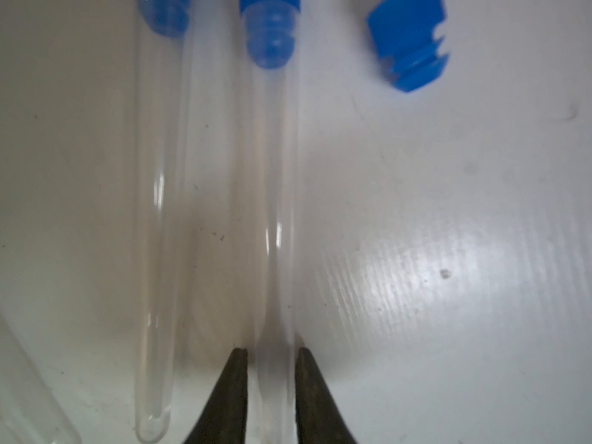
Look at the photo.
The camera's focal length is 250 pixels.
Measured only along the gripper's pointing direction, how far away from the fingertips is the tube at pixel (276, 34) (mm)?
Approx. 19 mm.
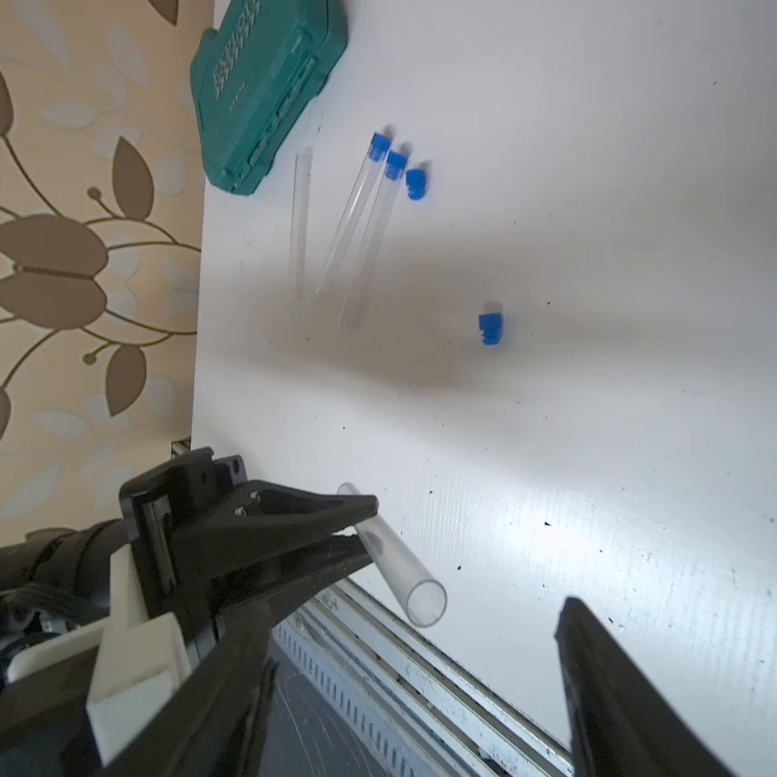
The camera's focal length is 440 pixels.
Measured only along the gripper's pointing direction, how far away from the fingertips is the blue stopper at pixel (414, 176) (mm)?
Approx. 332 mm.
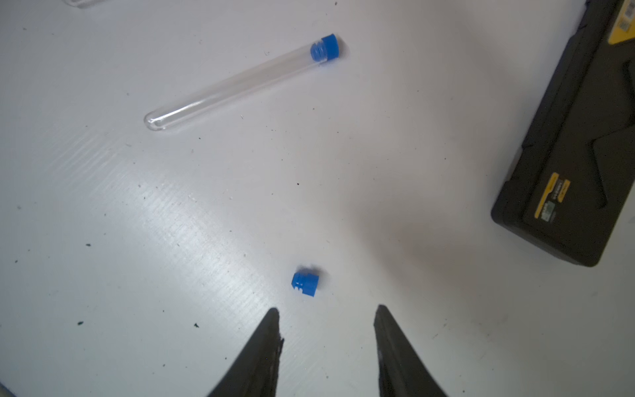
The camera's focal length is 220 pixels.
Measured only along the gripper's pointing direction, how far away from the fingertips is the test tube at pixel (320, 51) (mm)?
Approx. 151 mm.
